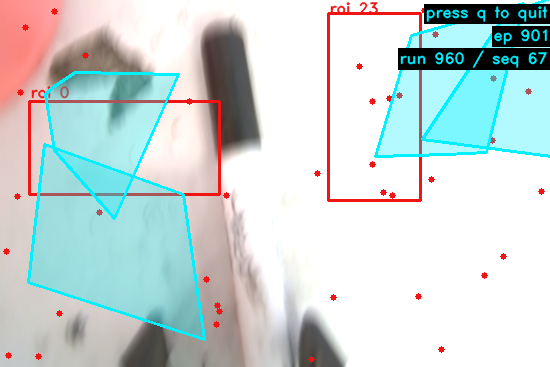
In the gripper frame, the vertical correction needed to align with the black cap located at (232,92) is 57 millimetres up.
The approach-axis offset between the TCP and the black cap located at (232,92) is 32 millimetres.
